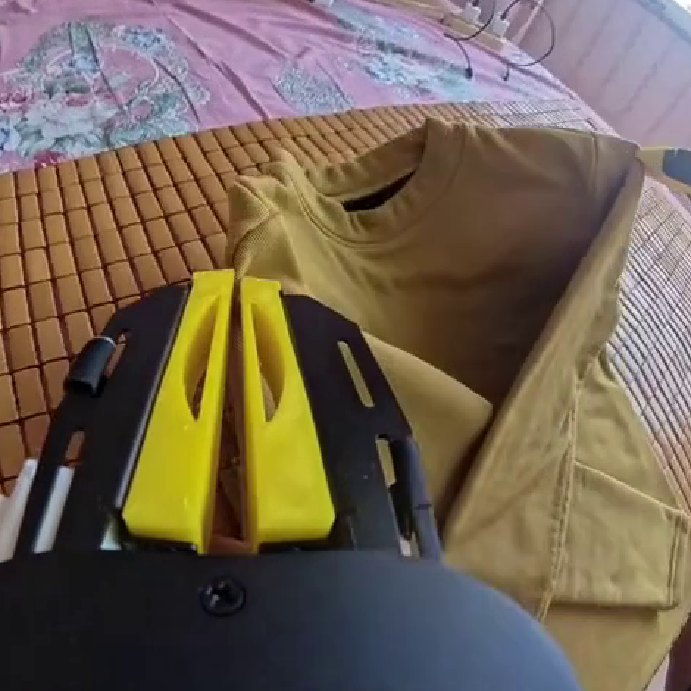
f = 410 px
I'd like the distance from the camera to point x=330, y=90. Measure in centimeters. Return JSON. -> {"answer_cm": 61.3}
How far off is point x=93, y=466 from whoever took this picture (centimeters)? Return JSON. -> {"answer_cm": 6.3}
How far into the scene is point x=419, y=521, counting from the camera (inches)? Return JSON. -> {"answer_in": 2.9}
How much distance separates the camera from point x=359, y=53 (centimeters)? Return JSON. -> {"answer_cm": 72.9}
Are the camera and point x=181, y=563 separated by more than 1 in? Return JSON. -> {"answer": true}
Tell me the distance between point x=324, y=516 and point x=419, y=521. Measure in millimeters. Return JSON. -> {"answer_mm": 18}
